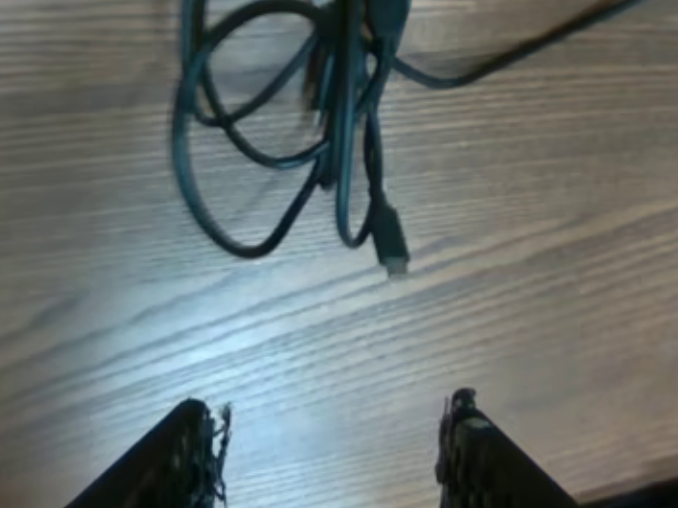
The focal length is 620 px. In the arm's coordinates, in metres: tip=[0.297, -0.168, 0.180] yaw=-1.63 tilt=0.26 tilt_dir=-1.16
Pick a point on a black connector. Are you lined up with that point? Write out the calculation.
Black connector: at (387, 229)
Going straight down, the gripper lands at: (234, 147)
Error right in the image ≈ 0.071 m
Error up in the image ≈ -0.042 m
Image right, in the arm's axes = (cos(yaw), sin(yaw)) = (cos(-1.63), sin(-1.63)) = (-0.059, -0.998)
Image up, in the arm's axes = (-sin(yaw), cos(yaw)) = (0.998, -0.059)
Move = error right * image right + error up * image up = 0.071 * (-0.059, -0.998) + (-0.042) * (0.998, -0.059) = (-0.046, -0.068) m
Target = tip + move = (0.297, -0.168) + (-0.046, -0.068) = (0.251, -0.236) m
Distance to move = sqrt((-0.046)^2 + (-0.068)^2) = 0.082 m
Lined up (within 0.02 m)? 0.082 >= 0.02, so no
